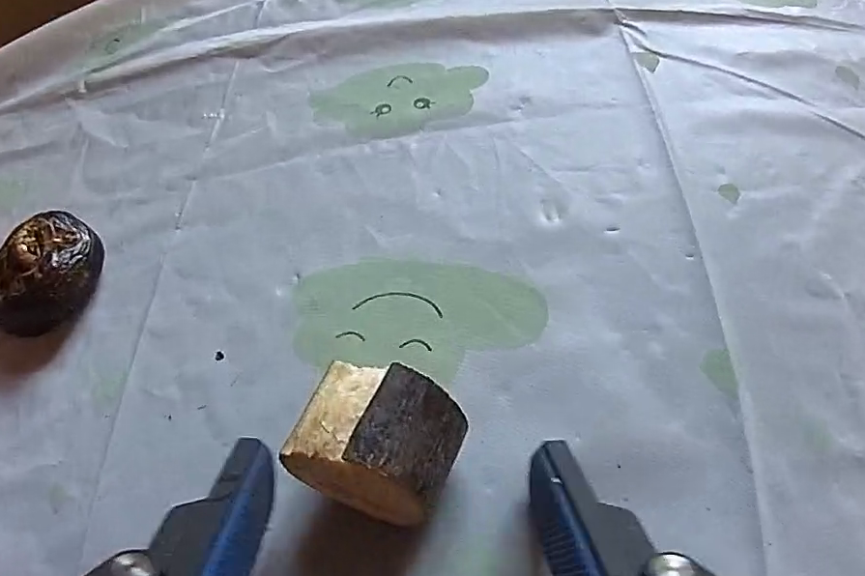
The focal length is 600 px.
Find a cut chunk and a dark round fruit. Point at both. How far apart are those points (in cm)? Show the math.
Cut chunk: at (376, 444), depth: about 10.8 cm
Dark round fruit: at (44, 272), depth: about 17.0 cm
Offset across the image: about 11.7 cm
Depth offset = 17.0 - 10.8 = 6.2 cm
Distance = sqrt(offset across the image^2 + depth offset^2) = sqrt(11.7^2 + 6.2^2) = 13.2 cm
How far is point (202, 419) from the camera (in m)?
0.152
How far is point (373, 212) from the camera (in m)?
0.184
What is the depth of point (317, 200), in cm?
19.2
